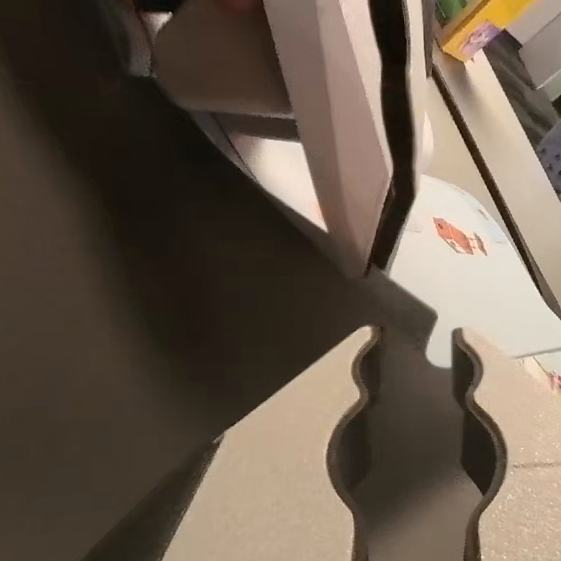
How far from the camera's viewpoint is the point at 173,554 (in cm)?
7.7

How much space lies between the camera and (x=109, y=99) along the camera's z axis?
7.75 inches

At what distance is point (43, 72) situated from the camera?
18.6 centimetres

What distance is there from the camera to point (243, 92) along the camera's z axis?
15.7 cm

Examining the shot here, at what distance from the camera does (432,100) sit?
40.8cm
